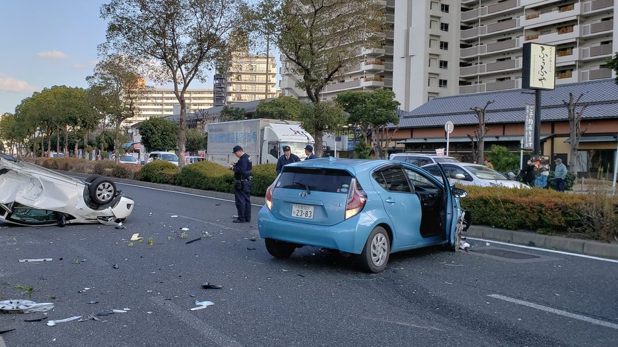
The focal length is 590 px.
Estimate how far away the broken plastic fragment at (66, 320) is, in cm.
530.5
